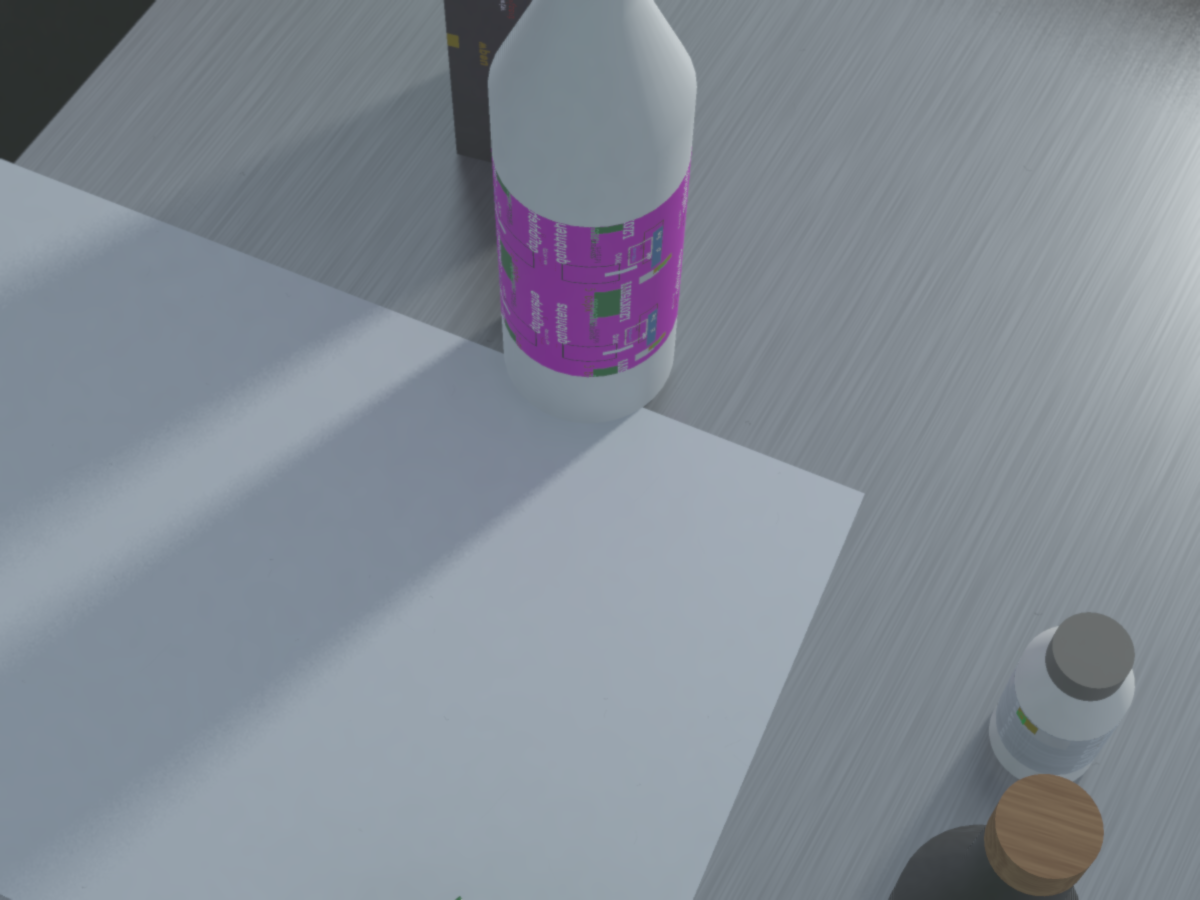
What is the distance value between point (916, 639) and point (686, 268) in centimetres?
20.4

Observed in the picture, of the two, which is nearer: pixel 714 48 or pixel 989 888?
pixel 989 888

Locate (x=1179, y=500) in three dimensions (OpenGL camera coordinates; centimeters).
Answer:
(24.9, -2.2, -86.2)

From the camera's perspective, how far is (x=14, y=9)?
125.4 cm

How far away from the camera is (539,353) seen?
83.6cm

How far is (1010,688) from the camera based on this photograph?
77.2 centimetres

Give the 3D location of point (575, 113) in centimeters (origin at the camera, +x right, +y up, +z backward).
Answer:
(-0.9, 11.7, -69.9)

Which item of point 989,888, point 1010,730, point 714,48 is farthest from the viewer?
point 714,48

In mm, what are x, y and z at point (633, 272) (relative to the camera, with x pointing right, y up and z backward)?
(13, 69, -777)

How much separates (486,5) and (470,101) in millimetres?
69

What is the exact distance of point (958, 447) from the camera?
2.866ft

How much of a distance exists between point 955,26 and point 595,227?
12.74 inches

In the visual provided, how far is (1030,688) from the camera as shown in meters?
0.750

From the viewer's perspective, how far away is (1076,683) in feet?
2.383

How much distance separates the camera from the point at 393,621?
830 millimetres

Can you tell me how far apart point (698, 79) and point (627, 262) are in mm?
228

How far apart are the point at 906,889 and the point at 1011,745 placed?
16.8 centimetres

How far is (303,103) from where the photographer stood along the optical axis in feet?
3.142

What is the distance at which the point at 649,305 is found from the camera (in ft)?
2.647

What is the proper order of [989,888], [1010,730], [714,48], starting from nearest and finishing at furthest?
[989,888] → [1010,730] → [714,48]

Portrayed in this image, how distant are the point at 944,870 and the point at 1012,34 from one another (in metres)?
0.506

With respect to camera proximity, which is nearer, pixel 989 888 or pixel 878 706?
pixel 989 888

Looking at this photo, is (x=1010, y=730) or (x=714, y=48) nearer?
(x=1010, y=730)
